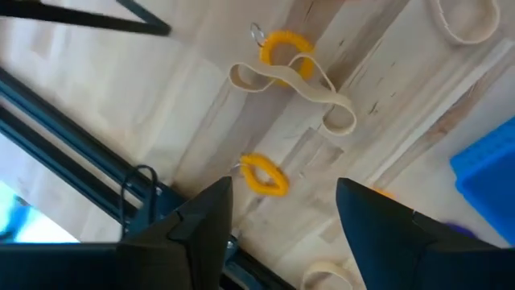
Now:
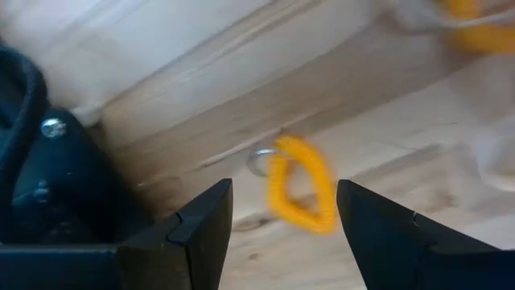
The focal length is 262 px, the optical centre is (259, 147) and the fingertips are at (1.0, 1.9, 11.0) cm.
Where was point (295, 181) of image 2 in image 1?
[260, 174]
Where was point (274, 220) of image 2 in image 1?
[263, 197]
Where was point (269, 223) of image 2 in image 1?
[262, 200]
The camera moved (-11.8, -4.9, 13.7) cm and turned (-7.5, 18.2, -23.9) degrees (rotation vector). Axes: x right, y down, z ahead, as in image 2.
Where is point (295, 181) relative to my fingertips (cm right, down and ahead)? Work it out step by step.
In image 1: (260, 174)
Lens distortion: small
Without the rotation = (260, 174) rotated by (7.5, -18.2, 23.9) degrees = (172, 121)
Disparity in x = 172 − 295 = -123 px
Pixels from centre = 172 − 259 = -87 px
Depth = (focal length × move right − pixels from centre × move ahead) ÷ disparity = (262 × (-11.8) − (-87) × 13.7) ÷ (-123) = (-3091.6 − (-1191.9)) ÷ (-123) = -1899.7 ÷ (-123) = 15.4 cm
Right of the camera = (x − centre x) × depth ÷ focal length = (295 − 259) × 15.4 ÷ 262 = 2.1 cm
Down from the camera = (y − centre y) × depth ÷ focal length = (181 − 147) × 15.4 ÷ 262 = 2.0 cm
Offset = (right, down, depth) − fingertips = (2.1, 2.0, 15.4) − (1.0, 1.9, 11.0) = (1.1, 0.1, 4.4) cm
If I closed now, would that point be between the fingertips? no
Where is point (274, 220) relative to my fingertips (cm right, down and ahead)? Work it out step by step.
In image 1: (263, 197)
Lens distortion: small
Without the rotation = (263, 197) rotated by (7.5, -18.2, 23.9) degrees = (165, 144)
Disparity in x = 165 − 274 = -109 px
Pixels from centre = 165 − 259 = -94 px
Depth = (focal length × move right − pixels from centre × move ahead) ÷ disparity = (262 × (-11.8) − (-94) × 13.7) ÷ (-109) = (-3091.6 − (-1287.8)) ÷ (-109) = -1803.8 ÷ (-109) = 16.5 cm
Right of the camera = (x − centre x) × depth ÷ focal length = (274 − 259) × 16.5 ÷ 262 = 0.9 cm
Down from the camera = (y − centre y) × depth ÷ focal length = (220 − 147) × 16.5 ÷ 262 = 4.6 cm
Offset = (right, down, depth) − fingertips = (0.9, 4.6, 16.5) − (1.0, 1.9, 11.0) = (-0.1, 2.7, 5.5) cm
If I closed now, would that point be between the fingertips? no
